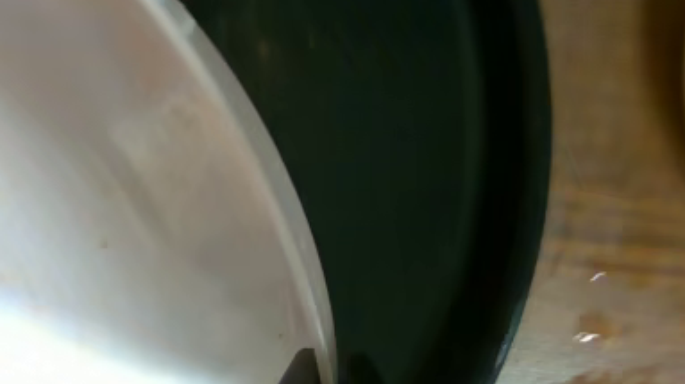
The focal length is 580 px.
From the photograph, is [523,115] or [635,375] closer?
[523,115]

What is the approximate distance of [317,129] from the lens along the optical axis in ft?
0.626

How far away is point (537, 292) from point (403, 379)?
0.057 meters

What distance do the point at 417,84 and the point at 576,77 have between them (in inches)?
2.37

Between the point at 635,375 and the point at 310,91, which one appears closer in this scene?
the point at 310,91

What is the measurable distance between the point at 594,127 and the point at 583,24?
38mm

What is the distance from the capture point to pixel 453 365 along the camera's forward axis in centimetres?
19.4

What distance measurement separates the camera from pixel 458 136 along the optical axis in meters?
0.199

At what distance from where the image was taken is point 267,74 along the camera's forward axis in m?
0.188

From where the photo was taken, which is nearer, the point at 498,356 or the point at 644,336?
the point at 498,356

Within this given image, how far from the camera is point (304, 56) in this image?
0.190 meters

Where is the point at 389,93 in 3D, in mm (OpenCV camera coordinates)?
(16, -33, 195)

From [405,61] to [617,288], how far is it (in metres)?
0.113

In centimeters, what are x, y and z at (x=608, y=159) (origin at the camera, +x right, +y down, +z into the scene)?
(9.7, -1.2, 21.1)

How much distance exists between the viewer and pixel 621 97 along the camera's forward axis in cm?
21.2

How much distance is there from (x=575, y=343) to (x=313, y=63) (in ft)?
0.443

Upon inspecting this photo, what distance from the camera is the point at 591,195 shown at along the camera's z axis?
0.210 meters

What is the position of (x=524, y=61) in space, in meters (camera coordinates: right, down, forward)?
(0.059, -0.042, 0.187)

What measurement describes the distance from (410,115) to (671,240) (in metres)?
0.110

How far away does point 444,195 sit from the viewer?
0.198 meters

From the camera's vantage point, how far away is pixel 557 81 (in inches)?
8.15
